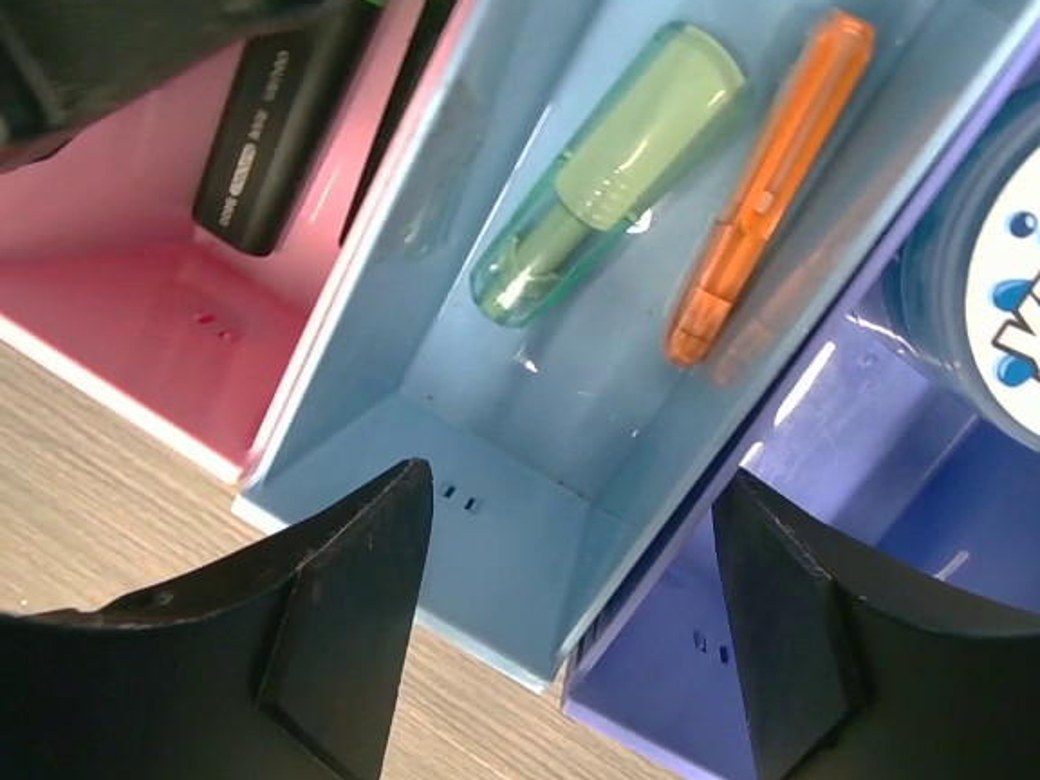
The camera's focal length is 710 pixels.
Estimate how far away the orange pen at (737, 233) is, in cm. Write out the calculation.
Physical size ≈ 8.8 cm
Endpoints: (668, 359), (855, 19)
Size in pixels = sqrt((855 - 668)^2 + (359 - 19)^2) = 388 px
Distance = focal length * physical size / size in pixels = 710 * 8.8 / 388 = 16.1 cm
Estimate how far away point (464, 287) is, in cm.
20.0
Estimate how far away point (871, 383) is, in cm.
19.1
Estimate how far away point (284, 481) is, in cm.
15.5
